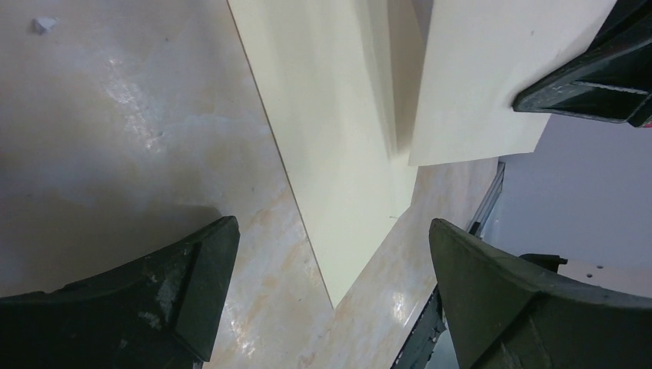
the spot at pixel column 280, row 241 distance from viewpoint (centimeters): 18.6
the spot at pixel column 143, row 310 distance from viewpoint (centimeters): 7.7
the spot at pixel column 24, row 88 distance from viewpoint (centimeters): 8.9
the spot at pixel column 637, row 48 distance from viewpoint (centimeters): 19.4
